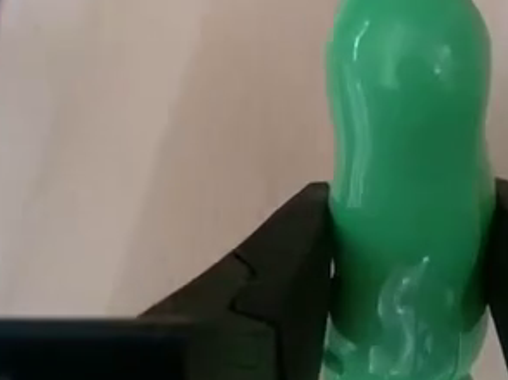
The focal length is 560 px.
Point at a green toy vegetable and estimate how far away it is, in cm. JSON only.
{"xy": [408, 50], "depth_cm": 8.1}
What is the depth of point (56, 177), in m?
0.207
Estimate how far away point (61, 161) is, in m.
0.206
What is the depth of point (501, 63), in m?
0.160
